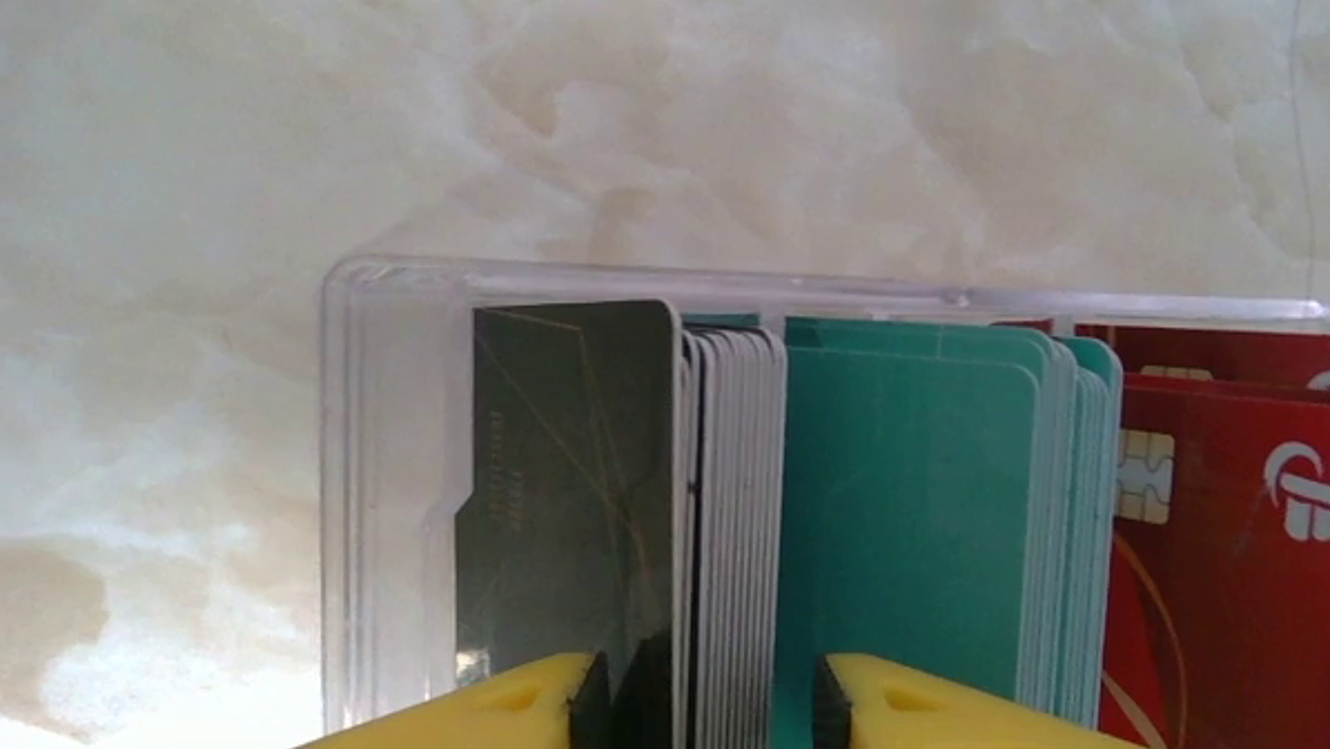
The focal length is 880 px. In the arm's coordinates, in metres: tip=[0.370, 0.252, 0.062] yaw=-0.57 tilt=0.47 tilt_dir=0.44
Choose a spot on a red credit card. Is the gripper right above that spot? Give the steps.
Red credit card: pixel (1259, 652)
Where the gripper would land: (714, 697)
Error right in the picture ≈ 0.053 m
Error up in the picture ≈ 0.005 m
Picture right, in the arm's axes = (cos(yaw), sin(yaw)) = (cos(-0.57), sin(-0.57)) = (0.842, -0.540)
Picture up, in the arm's axes = (-sin(yaw), cos(yaw)) = (0.540, 0.842)
Move = error right × picture right + error up × picture up = 0.053 × (0.842, -0.540) + 0.005 × (0.540, 0.842) = (0.047, -0.024) m
New position = tip + move = (0.370, 0.252) + (0.047, -0.024) = (0.417, 0.228) m
Distance to move = √(0.047² + (-0.024)²) = 0.053 m
Lined up (within 0.02 m)? 0.053 ≥ 0.02, so no
